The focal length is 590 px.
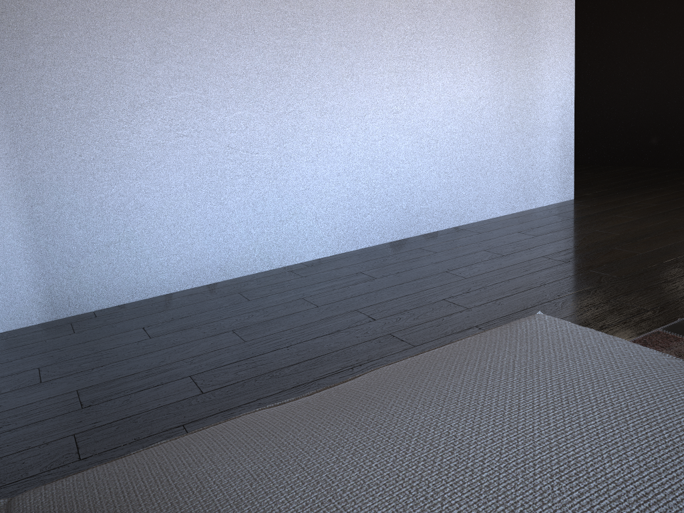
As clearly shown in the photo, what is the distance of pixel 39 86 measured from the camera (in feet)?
8.03

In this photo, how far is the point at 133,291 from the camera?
278 cm

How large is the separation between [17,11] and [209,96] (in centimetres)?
83

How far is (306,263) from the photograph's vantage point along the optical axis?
3166 millimetres

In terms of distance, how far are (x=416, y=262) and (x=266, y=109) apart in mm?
1068

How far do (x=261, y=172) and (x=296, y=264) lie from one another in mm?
525

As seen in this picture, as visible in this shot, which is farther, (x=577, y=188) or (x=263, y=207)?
(x=577, y=188)

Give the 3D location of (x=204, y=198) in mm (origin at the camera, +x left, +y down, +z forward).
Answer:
(665, -299, 2872)

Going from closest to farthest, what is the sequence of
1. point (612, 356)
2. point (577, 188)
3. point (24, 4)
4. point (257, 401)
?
point (612, 356), point (257, 401), point (24, 4), point (577, 188)

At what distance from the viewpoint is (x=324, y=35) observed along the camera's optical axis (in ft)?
9.92

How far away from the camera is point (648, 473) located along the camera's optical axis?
0.63 m

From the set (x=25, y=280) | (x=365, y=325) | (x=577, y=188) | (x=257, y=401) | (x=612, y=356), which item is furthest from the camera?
(x=577, y=188)

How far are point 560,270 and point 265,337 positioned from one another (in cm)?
135

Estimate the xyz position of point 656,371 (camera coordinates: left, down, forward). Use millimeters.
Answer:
(-476, 168, 895)

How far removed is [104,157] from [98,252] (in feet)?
1.39

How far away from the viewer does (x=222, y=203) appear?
292 cm

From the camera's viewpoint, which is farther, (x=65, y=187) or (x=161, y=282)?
(x=161, y=282)

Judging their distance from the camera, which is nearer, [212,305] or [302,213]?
[212,305]

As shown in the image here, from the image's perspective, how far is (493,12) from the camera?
11.6ft

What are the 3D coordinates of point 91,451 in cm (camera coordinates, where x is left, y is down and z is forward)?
(65, 50, 154)

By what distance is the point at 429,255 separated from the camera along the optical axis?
3.09 meters

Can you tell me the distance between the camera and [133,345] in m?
2.24

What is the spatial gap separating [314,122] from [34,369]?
176 centimetres
